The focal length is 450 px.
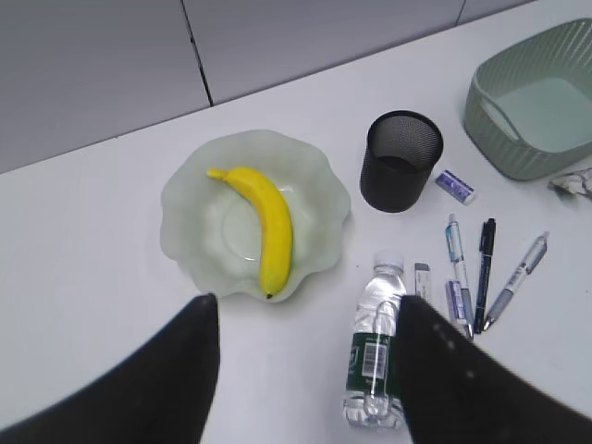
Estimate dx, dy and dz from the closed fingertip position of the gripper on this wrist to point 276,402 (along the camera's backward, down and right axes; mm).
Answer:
(-355, 170, -24)

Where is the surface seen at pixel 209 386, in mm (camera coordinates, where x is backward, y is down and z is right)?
(-109, 43, -21)

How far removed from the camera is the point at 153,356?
8.6 cm

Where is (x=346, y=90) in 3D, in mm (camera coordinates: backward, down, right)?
(-641, -161, 70)

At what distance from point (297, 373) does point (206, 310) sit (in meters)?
0.411

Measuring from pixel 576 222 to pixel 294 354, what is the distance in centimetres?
36.9

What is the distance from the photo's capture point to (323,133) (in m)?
0.612

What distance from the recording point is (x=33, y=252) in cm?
55.4

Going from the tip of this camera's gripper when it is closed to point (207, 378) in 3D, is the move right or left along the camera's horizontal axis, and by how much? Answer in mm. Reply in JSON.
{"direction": "left", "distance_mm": 24}

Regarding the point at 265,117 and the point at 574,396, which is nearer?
the point at 574,396

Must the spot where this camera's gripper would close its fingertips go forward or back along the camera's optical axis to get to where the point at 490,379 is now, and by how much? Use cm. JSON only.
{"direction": "back", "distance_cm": 4.1}

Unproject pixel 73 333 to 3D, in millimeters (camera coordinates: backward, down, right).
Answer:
(-512, 144, -249)

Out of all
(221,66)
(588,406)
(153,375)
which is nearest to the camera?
(153,375)

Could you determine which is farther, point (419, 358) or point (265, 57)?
point (265, 57)

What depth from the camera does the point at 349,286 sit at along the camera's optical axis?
20.63 inches

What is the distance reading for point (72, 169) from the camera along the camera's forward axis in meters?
0.601

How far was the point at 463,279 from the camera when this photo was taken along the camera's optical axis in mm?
518

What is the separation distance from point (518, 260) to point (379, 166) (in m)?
0.204

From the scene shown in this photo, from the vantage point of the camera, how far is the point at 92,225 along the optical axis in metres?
0.567

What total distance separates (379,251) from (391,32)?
33.0cm

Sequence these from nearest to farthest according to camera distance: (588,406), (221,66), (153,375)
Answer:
(153,375)
(588,406)
(221,66)

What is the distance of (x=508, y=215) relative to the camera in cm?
55.5

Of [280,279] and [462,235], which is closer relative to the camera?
[280,279]

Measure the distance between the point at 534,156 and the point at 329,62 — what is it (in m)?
0.308

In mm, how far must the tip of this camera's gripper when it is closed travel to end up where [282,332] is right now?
399

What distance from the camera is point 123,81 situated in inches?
21.66

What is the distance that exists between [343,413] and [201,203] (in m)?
0.287
